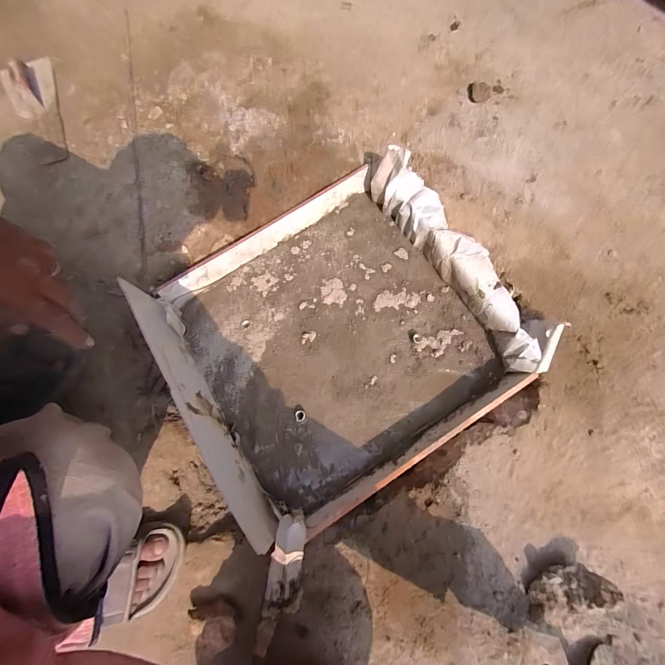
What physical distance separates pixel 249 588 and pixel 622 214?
38.74 inches

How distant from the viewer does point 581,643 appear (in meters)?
0.471

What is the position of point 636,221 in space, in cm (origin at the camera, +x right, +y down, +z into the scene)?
(62.6, -22.8, 68.6)

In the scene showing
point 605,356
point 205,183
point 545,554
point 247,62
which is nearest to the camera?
point 545,554

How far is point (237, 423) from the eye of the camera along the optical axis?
0.590m

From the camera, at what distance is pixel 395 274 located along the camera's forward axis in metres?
0.690

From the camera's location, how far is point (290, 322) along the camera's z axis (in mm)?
650

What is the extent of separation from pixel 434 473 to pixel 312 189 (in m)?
0.595

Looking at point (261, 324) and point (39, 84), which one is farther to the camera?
point (39, 84)

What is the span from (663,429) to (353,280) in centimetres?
59.9

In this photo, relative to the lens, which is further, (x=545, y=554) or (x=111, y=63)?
(x=111, y=63)

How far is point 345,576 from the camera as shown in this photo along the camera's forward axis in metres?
0.491

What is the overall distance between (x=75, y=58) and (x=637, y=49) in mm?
1350

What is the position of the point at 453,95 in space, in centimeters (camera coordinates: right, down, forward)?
(28.4, -55.6, 78.2)

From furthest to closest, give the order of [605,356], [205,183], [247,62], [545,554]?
[247,62], [205,183], [605,356], [545,554]

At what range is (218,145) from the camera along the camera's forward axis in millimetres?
716

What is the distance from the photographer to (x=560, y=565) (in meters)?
0.493

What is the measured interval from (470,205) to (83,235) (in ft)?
2.583

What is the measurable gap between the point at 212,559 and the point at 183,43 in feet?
3.500

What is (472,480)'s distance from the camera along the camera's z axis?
0.534 metres

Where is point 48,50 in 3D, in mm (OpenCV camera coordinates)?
(-656, -652, 771)

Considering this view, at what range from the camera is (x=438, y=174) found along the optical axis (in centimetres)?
70.9

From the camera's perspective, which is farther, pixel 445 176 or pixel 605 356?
pixel 445 176
